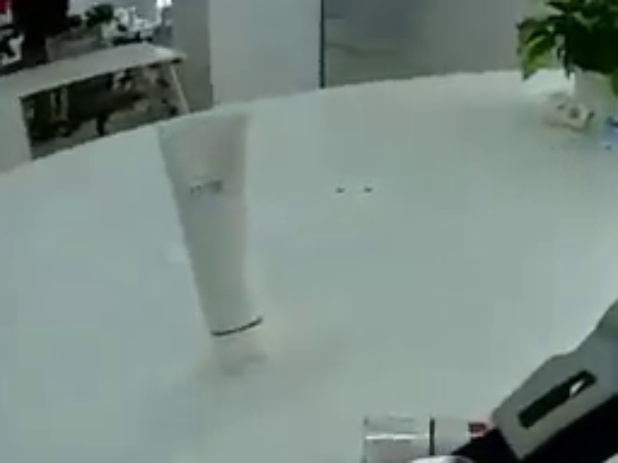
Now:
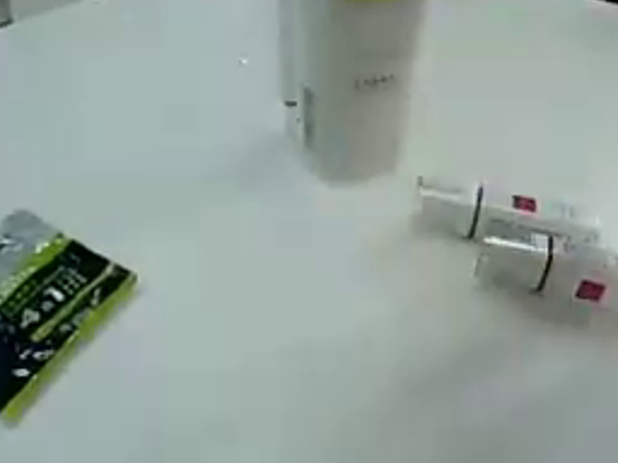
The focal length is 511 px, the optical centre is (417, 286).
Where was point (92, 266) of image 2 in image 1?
out of view
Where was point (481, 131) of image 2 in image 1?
[425, 321]
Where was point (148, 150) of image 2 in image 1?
[77, 390]
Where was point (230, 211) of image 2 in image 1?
out of view
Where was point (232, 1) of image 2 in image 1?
[153, 171]
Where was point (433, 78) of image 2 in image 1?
[366, 255]
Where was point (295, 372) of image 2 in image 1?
out of view
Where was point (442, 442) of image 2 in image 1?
out of view
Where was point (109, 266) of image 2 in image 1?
out of view
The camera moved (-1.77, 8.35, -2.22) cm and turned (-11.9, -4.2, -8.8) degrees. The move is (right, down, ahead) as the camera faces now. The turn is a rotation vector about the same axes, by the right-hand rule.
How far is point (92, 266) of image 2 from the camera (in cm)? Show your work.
In image 1: out of view, so can't triangulate
Depth: about 27.1 cm
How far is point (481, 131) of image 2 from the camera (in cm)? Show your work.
In image 1: (425, 321)
Lens distortion: too large to triangulate
Depth: about 43.9 cm
